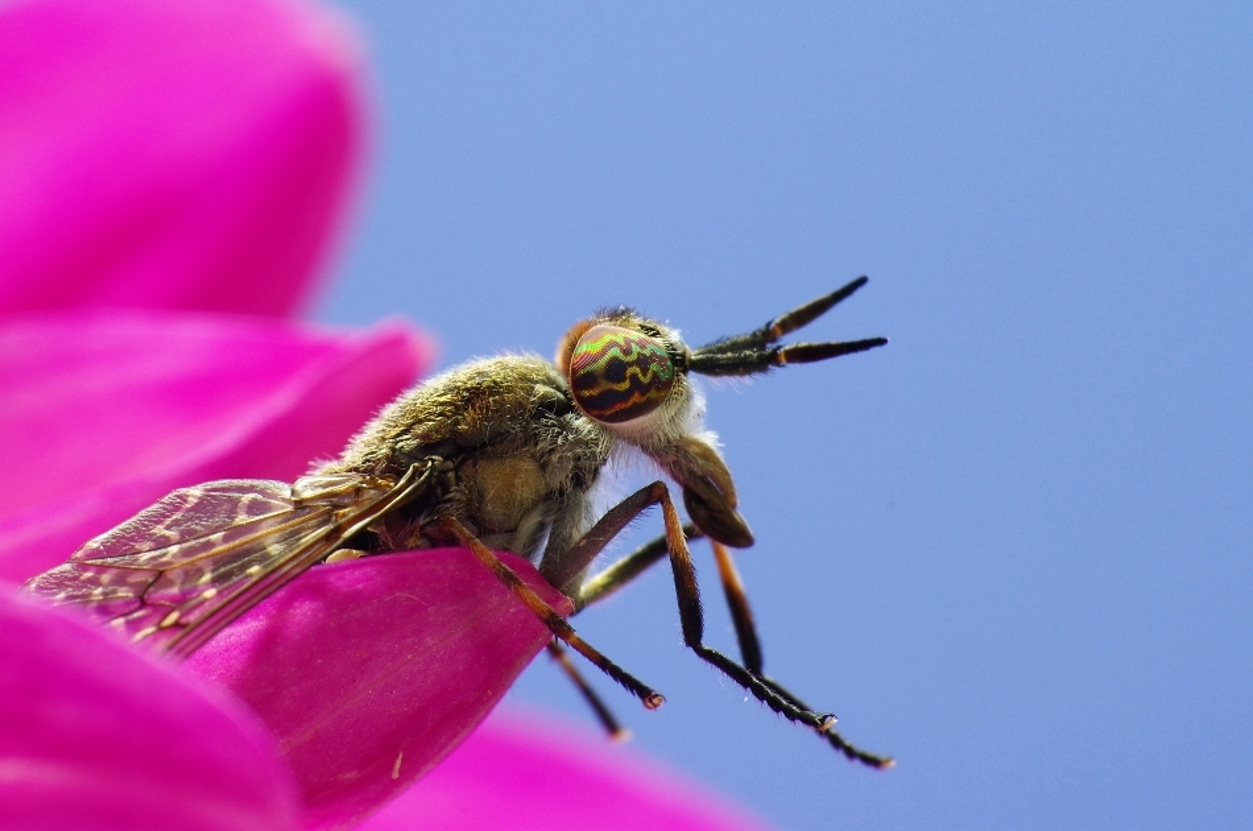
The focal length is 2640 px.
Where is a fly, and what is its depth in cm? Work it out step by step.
Pixel: (476, 501)
Edge pixels: (28, 587), (879, 343)
Size in pixels = sqrt((879 - 28)^2 + (587 - 343)^2) = 885 px
True size: about 1.2 cm
Distance = focal length * true size / size in pixels = 2640 * 1.2 / 885 = 3.6 cm
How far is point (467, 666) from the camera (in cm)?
3.2
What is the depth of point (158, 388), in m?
0.04
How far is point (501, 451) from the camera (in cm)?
3.8
